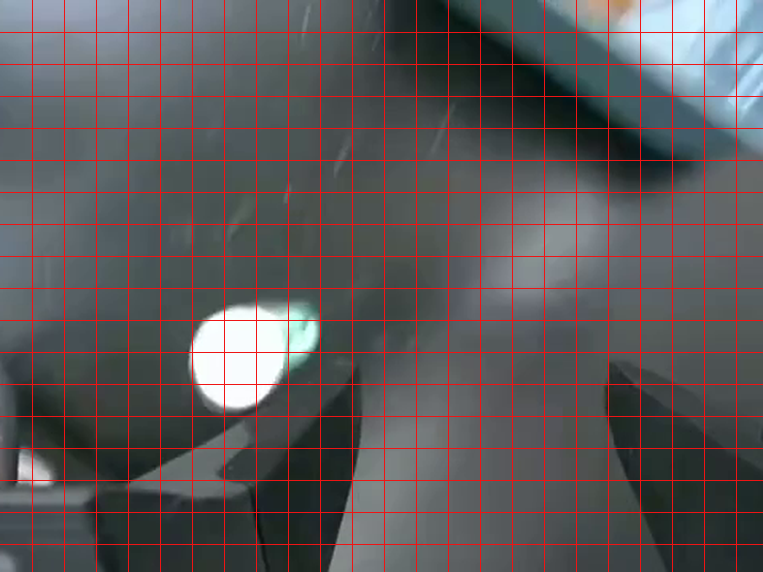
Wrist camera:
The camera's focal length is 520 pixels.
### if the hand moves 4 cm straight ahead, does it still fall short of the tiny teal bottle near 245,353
Yes.

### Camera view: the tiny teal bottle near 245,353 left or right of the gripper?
Left.

